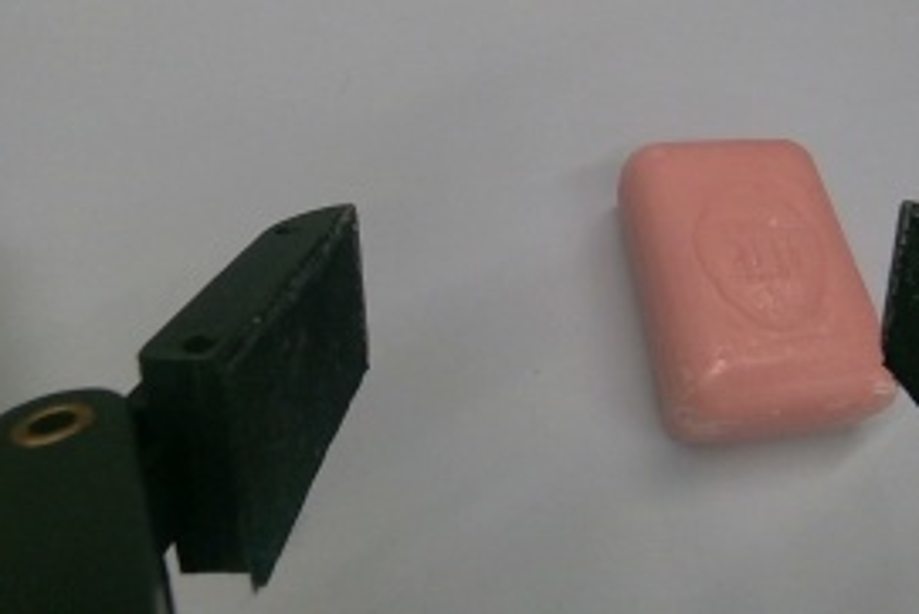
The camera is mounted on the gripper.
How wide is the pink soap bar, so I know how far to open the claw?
Around 5.3 centimetres
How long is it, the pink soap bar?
Around 7.5 centimetres
